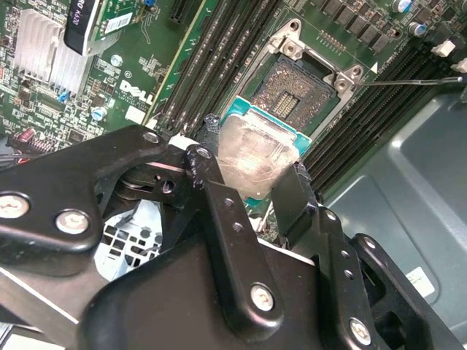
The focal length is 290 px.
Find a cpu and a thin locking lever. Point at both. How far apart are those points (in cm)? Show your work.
Cpu: at (252, 149), depth ≈ 14.4 cm
Thin locking lever: at (412, 81), depth ≈ 19.7 cm
Difference across the image ≈ 12.6 cm
Depth difference = 19.7 − 14.4 = 5.3 cm
Total distance = √(difference across the image² + depth difference²) = √(12.6² + 5.3²) = 13.7 cm
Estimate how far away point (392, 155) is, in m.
0.229
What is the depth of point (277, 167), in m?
0.149
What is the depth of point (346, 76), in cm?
20.2
